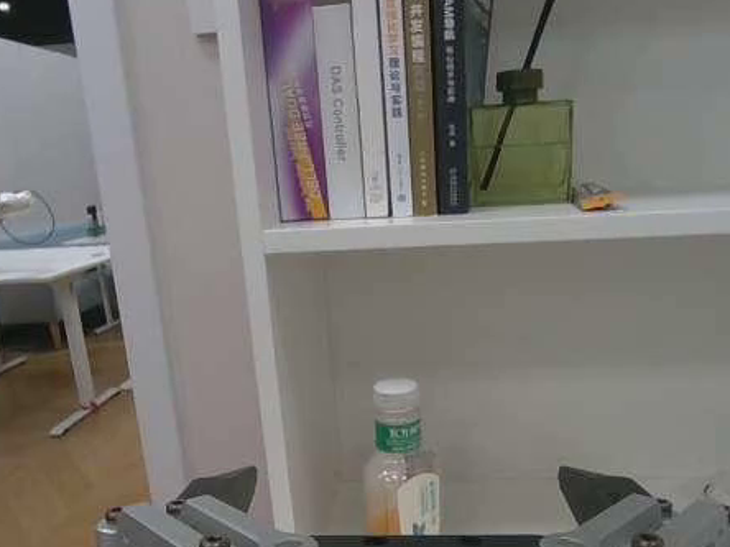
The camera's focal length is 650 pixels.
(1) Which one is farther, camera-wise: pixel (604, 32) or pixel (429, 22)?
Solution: pixel (604, 32)
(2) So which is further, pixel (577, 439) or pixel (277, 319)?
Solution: pixel (577, 439)
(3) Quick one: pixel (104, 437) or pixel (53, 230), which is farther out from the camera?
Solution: pixel (53, 230)
